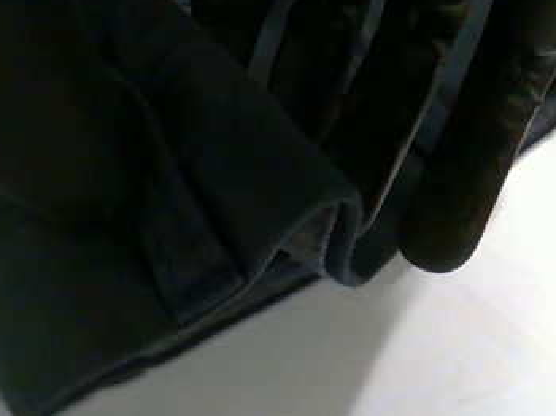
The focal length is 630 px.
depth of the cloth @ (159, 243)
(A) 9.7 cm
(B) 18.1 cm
A
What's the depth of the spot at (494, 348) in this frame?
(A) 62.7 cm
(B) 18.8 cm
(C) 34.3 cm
B
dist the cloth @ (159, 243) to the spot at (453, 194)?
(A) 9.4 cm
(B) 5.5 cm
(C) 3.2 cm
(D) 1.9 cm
B
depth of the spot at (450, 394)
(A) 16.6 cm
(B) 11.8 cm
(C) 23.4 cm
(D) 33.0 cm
A
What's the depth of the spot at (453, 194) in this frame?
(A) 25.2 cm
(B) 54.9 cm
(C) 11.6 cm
C
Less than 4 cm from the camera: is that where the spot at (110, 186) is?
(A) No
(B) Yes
A
